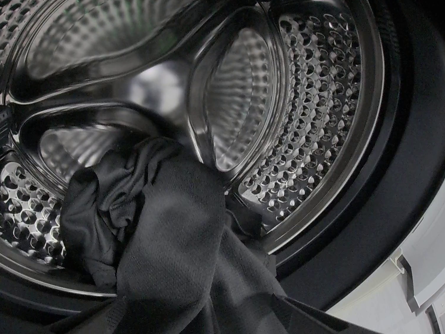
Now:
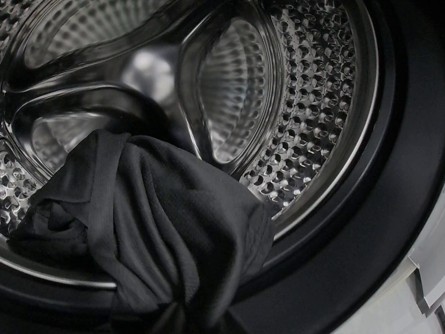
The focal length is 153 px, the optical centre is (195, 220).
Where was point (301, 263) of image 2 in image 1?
[286, 276]
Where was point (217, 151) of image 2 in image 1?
[219, 158]
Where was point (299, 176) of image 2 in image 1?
[294, 189]
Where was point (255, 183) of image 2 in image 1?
[253, 191]
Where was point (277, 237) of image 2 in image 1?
[269, 254]
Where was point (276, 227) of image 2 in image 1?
[269, 245]
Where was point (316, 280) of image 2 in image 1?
[296, 290]
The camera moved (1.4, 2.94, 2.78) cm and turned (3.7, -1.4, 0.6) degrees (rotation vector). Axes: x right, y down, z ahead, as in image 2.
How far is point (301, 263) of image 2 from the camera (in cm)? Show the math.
Match in image 1: (286, 276)
Lens distortion: too large to triangulate
Depth ≈ 9.5 cm
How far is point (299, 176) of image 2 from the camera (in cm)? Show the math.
Match in image 1: (294, 189)
Lens distortion: too large to triangulate
Depth ≈ 21.1 cm
